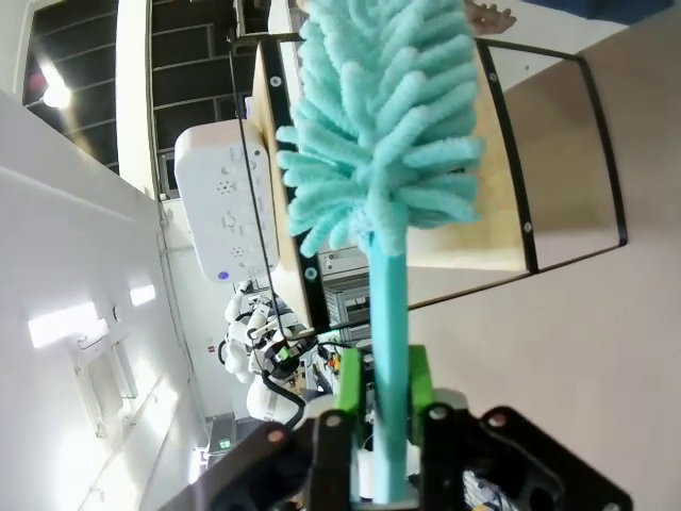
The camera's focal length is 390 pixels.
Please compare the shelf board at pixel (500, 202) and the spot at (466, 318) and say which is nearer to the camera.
The shelf board at pixel (500, 202)
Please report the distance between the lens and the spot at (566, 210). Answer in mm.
392 mm
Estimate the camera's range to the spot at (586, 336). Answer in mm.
390 mm
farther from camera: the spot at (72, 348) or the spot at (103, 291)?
The spot at (103, 291)
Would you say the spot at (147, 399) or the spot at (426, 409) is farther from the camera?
The spot at (147, 399)
